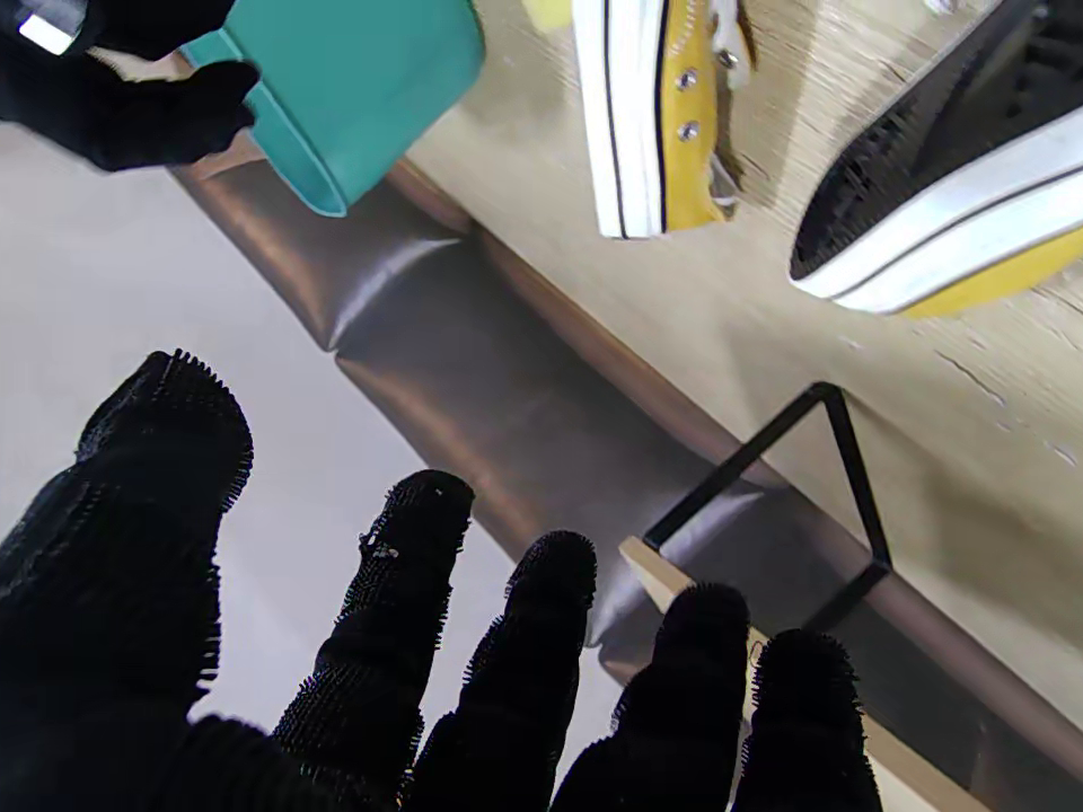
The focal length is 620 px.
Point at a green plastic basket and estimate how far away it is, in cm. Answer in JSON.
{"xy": [367, 63], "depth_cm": 38.3}
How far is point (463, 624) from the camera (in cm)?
55.7
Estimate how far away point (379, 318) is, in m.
0.69
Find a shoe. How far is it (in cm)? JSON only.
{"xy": [1009, 161], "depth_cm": 13.4}
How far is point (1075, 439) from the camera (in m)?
0.26
